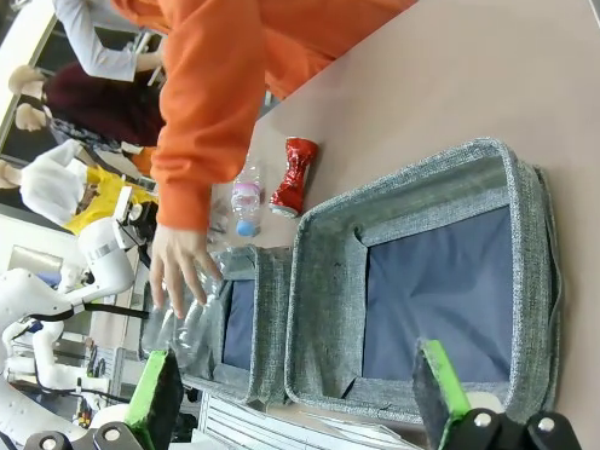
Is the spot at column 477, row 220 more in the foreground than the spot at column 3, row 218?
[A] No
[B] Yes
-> [B]
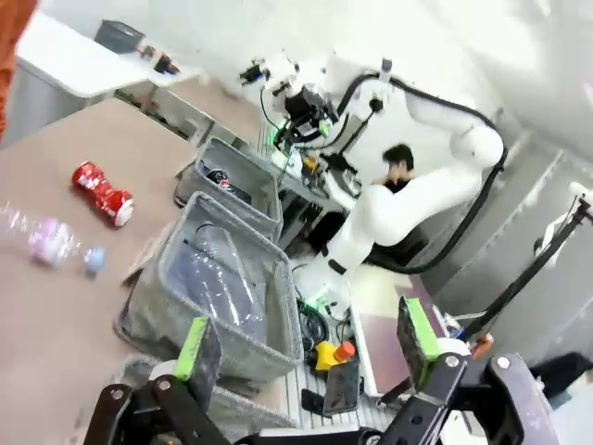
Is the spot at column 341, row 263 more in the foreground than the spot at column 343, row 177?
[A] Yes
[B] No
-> [A]
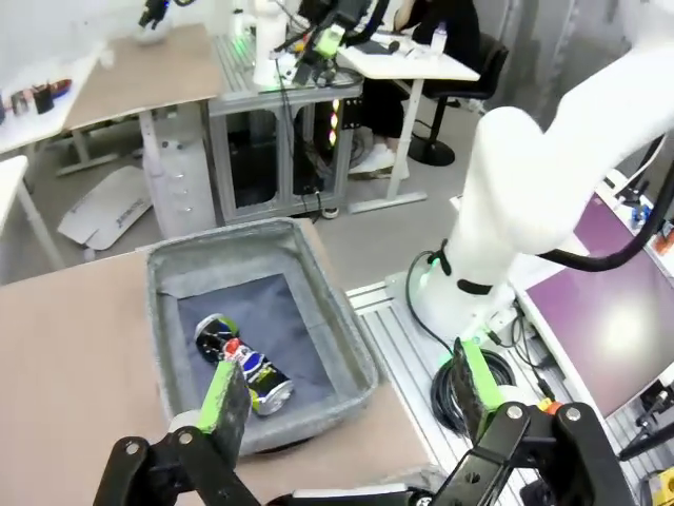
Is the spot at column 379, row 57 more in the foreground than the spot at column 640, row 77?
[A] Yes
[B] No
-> [B]
